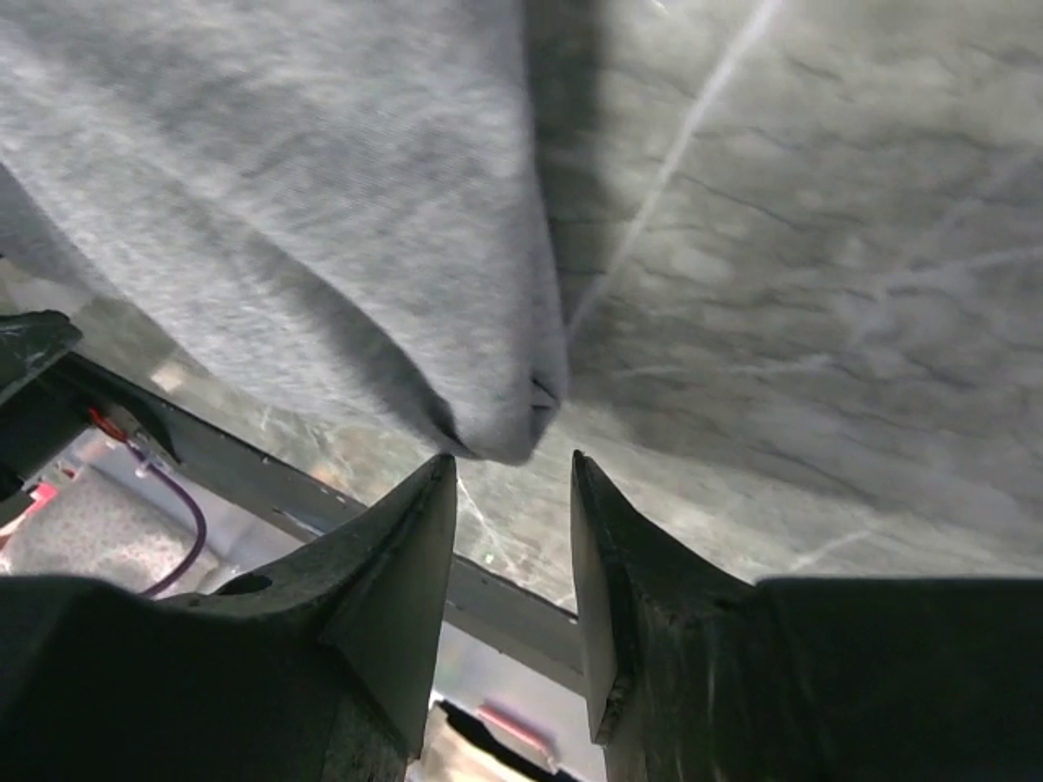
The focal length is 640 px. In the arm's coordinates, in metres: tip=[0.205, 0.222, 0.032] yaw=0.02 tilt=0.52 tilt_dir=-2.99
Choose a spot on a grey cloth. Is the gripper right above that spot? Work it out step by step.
Grey cloth: at (299, 178)
Spot straight below the gripper: (516, 460)
Error right in the image ≈ -0.034 m
Error up in the image ≈ 0.070 m
Image right, in the arm's axes = (cos(yaw), sin(yaw)) = (cos(0.02), sin(0.02)) = (1.000, 0.020)
Image up, in the arm's axes = (-sin(yaw), cos(yaw)) = (-0.020, 1.000)
Move = error right · image right + error up · image up = -0.034 · (1.000, 0.020) + 0.070 · (-0.020, 1.000) = (-0.035, 0.069) m
Target = tip + move = (0.205, 0.222) + (-0.035, 0.069) = (0.170, 0.291) m
Length of the move = √((-0.035)² + 0.069²) = 0.077 m
Lined up (within 0.02 m)? 0.077 ≥ 0.02, so no
